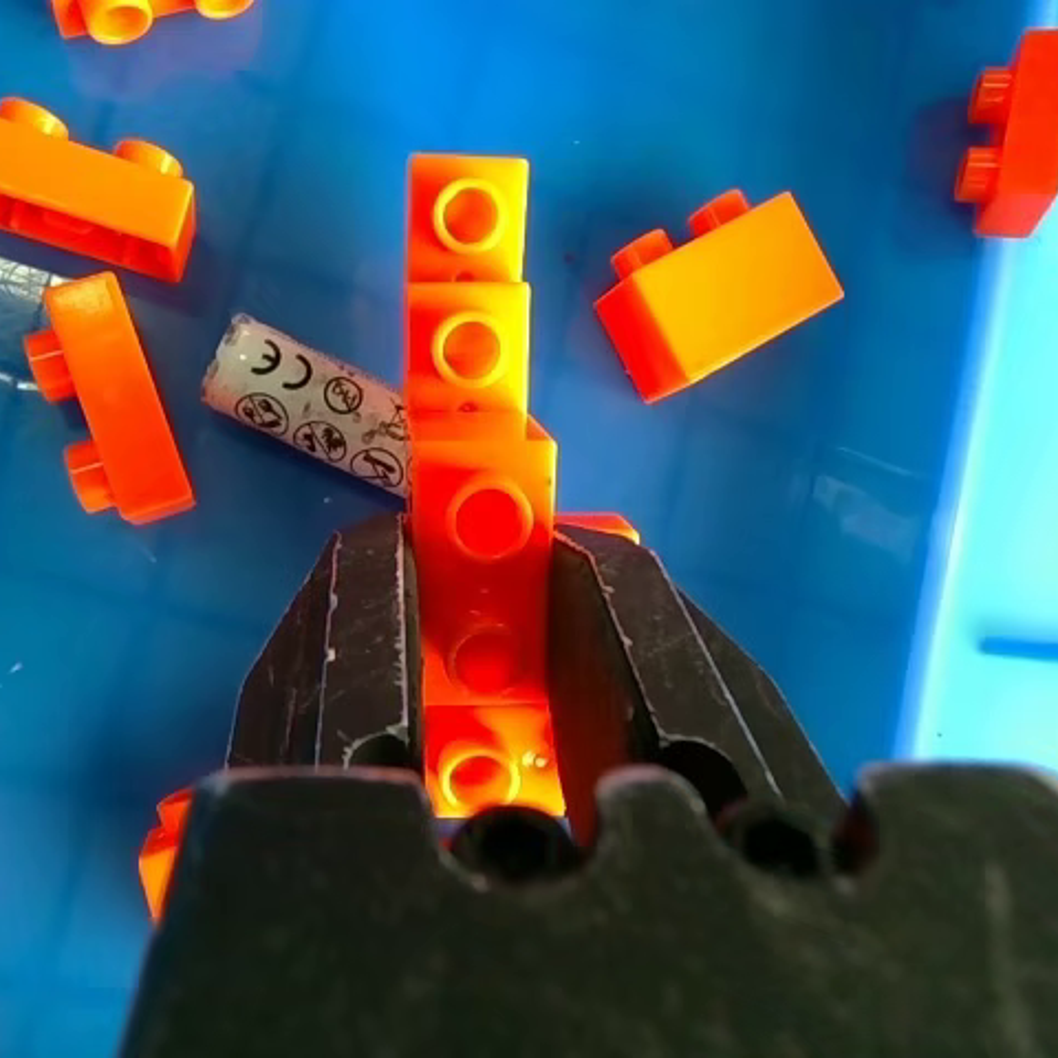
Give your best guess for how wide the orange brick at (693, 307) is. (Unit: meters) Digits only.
0.019
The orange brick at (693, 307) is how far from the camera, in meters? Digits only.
0.128
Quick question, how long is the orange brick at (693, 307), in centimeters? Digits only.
3.5
